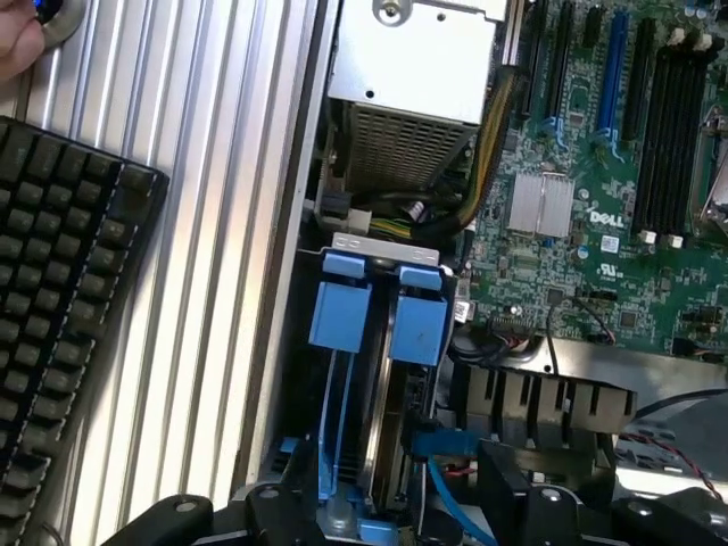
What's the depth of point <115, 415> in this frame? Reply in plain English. I'd estimate 0.330 m.
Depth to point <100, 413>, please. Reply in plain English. Estimated at 0.329 m.
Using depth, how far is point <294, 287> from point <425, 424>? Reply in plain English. About 0.080 m.
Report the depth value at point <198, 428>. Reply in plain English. Looks like 0.336 m.
